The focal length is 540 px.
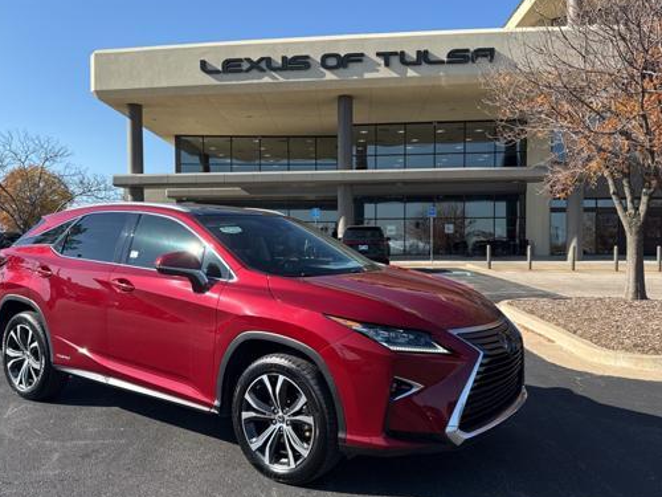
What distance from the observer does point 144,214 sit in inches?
174

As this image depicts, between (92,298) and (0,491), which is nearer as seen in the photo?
(0,491)

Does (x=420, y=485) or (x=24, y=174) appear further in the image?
(x=24, y=174)

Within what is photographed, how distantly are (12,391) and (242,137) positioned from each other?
3158 centimetres

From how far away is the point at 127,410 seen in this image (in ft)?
15.4

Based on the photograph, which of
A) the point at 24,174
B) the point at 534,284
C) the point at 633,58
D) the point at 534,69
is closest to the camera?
the point at 633,58

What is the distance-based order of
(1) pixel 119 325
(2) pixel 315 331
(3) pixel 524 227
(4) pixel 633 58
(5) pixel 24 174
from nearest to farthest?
(2) pixel 315 331 → (1) pixel 119 325 → (4) pixel 633 58 → (5) pixel 24 174 → (3) pixel 524 227

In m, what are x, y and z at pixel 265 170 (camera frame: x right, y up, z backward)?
(-4.28, 5.09, -35.53)

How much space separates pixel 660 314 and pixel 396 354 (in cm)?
775

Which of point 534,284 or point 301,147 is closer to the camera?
point 534,284

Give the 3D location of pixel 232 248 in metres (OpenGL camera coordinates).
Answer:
(-0.70, 0.00, -3.87)

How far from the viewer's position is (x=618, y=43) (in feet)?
25.5

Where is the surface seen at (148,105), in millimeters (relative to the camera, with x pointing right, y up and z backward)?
(-9410, 7384, -28142)

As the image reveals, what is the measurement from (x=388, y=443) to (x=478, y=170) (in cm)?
2445

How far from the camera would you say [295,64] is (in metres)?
25.2

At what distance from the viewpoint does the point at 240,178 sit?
2720 centimetres

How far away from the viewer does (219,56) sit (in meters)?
25.4

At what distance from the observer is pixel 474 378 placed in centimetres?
312

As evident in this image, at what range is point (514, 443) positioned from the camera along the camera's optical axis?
4.02 m

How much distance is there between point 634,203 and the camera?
419 inches

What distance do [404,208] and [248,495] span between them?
30049mm

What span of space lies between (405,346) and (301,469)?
0.99 metres

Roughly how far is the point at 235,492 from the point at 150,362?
117 centimetres
